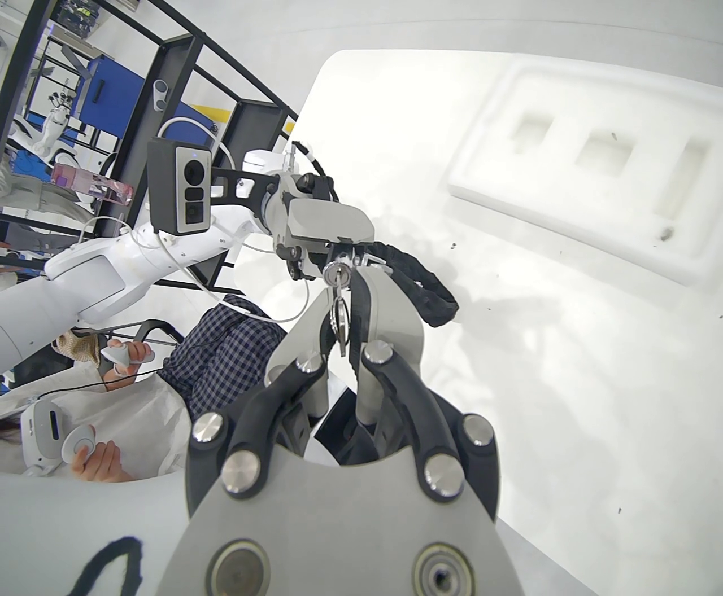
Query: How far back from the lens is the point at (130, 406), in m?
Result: The depth is 0.67 m.
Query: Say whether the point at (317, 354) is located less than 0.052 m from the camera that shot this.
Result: No.
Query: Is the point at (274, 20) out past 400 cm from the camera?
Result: No.
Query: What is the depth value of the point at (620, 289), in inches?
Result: 12 in, roughly.
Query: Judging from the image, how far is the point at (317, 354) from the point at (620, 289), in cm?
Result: My estimate is 39 cm.
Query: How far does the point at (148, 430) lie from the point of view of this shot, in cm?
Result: Its depth is about 64 cm.
